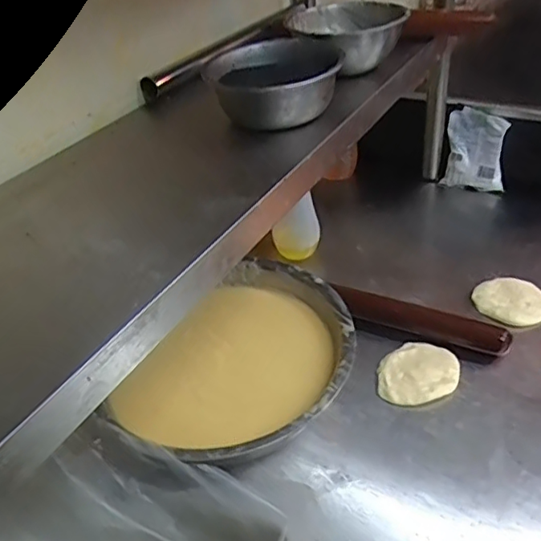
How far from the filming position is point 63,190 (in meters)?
0.59

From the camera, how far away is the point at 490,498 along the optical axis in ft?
1.89

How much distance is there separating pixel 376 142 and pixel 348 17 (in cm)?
34.8

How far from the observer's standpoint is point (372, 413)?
0.68 m

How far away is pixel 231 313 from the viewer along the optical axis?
75.6cm

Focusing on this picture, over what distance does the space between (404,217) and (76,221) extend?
0.80 metres

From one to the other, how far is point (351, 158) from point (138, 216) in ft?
2.23

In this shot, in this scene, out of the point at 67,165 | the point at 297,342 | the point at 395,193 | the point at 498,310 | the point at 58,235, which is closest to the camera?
the point at 58,235

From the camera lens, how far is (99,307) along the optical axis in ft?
1.73

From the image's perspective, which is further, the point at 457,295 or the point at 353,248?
the point at 353,248

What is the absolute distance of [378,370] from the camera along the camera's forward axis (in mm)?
720

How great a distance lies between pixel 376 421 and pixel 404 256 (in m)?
0.36

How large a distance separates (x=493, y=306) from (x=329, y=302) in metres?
0.25

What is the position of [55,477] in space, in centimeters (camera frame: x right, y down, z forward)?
(-20.2, 19.5, 51.9)

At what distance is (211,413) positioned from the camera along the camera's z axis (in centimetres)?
63.6

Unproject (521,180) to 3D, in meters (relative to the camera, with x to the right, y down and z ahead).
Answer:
(0.470, -0.169, 1.037)

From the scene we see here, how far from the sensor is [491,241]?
101.5 cm

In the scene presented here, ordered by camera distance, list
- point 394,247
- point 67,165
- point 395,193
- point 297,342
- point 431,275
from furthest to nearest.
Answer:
point 395,193
point 394,247
point 431,275
point 297,342
point 67,165

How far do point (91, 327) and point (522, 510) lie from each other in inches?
18.42

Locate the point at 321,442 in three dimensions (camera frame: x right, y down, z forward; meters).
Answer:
(0.060, 0.204, 0.655)

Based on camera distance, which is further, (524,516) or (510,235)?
(510,235)

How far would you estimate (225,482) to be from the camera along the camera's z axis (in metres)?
0.52

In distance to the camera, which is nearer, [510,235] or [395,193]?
[510,235]
